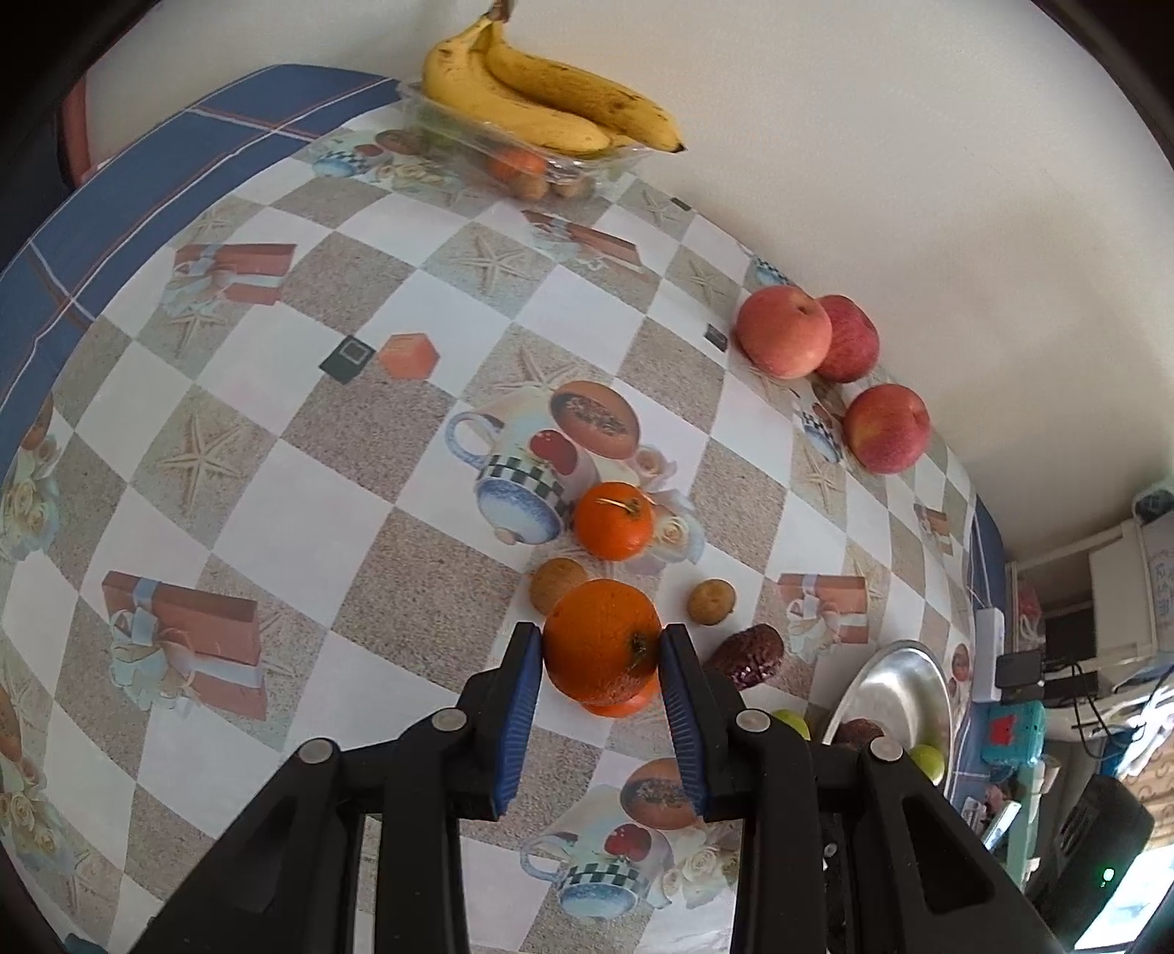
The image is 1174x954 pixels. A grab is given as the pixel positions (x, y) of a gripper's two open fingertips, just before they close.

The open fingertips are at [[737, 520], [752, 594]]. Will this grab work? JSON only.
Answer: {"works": false, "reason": "misses"}

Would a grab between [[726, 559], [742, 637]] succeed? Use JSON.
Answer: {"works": false, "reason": "slips"}

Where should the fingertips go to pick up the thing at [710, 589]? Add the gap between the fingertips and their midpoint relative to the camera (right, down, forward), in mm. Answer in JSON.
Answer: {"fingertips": [[699, 562], [711, 645]], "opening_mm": 44, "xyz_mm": [58, 46, 228]}

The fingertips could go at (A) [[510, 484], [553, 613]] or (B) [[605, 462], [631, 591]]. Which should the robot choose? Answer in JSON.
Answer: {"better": "B", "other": "misses"}

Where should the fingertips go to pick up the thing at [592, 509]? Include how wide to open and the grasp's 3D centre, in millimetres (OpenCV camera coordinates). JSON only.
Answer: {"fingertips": [[577, 473], [636, 578]], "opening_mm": 57, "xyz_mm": [6, 5, 213]}

